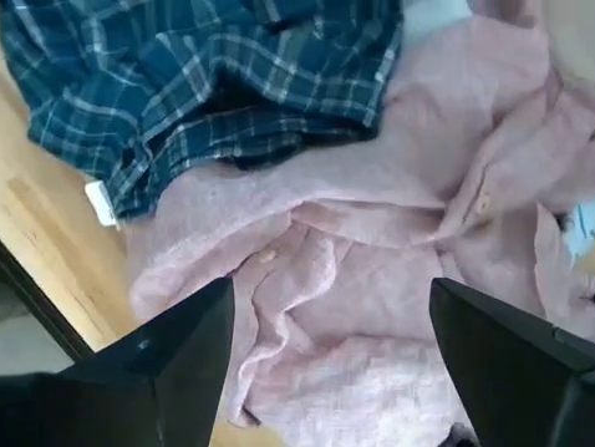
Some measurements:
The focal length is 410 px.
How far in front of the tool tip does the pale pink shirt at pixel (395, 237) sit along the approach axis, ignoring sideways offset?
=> That'd be 131 mm.
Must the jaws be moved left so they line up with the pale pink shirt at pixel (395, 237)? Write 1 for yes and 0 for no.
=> 0
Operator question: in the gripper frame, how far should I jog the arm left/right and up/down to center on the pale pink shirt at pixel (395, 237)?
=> Go 44 mm to the right and 37 mm down.
